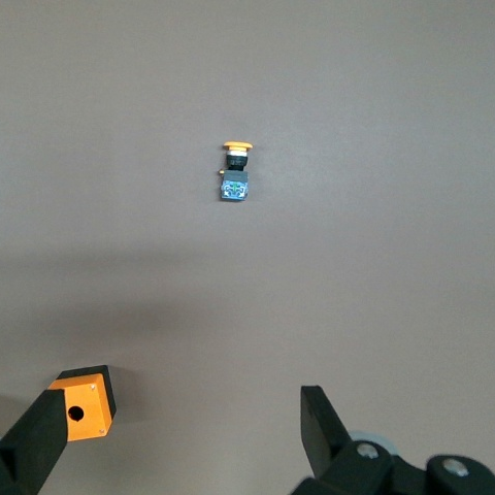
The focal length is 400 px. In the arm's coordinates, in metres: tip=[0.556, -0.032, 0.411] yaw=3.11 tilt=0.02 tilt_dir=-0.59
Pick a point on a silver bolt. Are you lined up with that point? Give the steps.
Silver bolt: at (453, 466)
Where the gripper would land: (205, 261)
Offset right in the image ≈ 0.071 m
Offset up in the image ≈ 0.014 m (measured parallel to the ground, though from here the point appears below the landing spot)
Image right, in the arm's axes = (cos(yaw), sin(yaw)) = (cos(3.11), sin(3.11)) = (-1.000, 0.032)
Image up, in the arm's axes = (-sin(yaw), cos(yaw)) = (-0.032, -1.000)
Move = offset right × image right + offset up × image up = 0.071 × (-1.000, 0.032) + 0.014 × (-0.032, -1.000) = (-0.071, -0.012) m
Target = tip + move = (0.556, -0.032) + (-0.071, -0.012) = (0.485, -0.044) m
Distance to move = √((-0.071)² + (-0.012)²) = 0.072 m
Lined up (within 0.02 m)? 0.072 ≥ 0.02, so no
